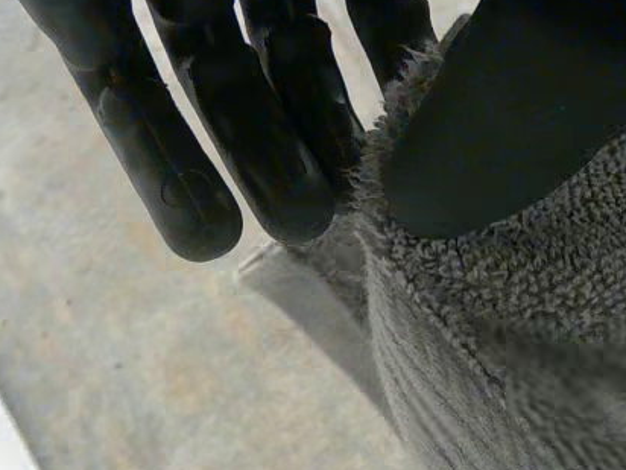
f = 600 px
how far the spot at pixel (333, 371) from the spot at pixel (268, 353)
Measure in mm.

79 millimeters

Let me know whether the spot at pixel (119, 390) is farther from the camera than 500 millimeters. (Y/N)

Y

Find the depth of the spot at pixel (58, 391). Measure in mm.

681 millimeters

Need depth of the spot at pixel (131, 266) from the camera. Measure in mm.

709 millimeters

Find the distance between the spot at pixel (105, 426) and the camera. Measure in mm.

676 millimeters

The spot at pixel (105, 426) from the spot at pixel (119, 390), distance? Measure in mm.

42 millimeters

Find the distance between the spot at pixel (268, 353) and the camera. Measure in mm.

699 millimeters

